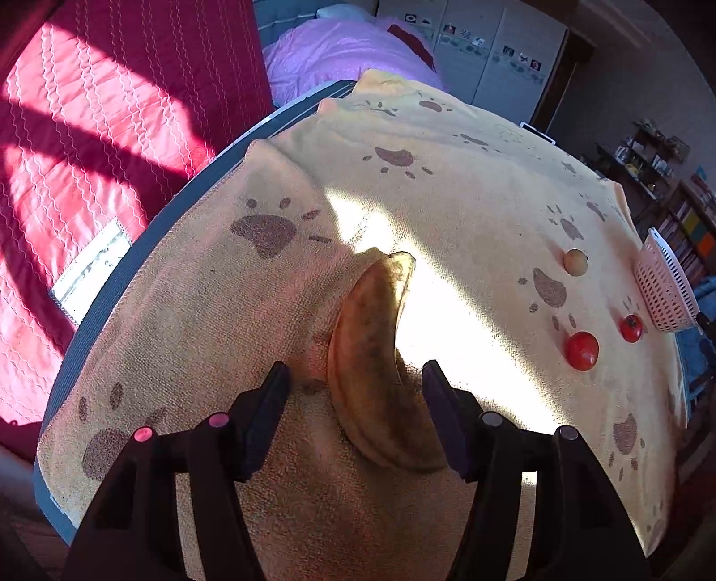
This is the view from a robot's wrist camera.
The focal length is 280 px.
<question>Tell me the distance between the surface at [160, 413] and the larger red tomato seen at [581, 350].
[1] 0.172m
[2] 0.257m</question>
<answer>2</answer>
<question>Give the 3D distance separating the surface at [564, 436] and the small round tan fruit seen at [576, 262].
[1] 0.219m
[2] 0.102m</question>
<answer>1</answer>
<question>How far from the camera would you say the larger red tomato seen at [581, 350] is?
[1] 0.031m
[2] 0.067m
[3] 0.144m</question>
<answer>3</answer>
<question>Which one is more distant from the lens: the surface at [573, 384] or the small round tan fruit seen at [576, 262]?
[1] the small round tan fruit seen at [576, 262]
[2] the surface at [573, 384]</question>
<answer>1</answer>
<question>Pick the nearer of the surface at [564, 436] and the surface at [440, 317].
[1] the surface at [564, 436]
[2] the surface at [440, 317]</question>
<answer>1</answer>
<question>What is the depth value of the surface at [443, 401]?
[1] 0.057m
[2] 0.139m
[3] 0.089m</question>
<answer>3</answer>
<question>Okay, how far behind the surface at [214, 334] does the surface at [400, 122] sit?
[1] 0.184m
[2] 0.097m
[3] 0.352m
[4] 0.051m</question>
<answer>1</answer>
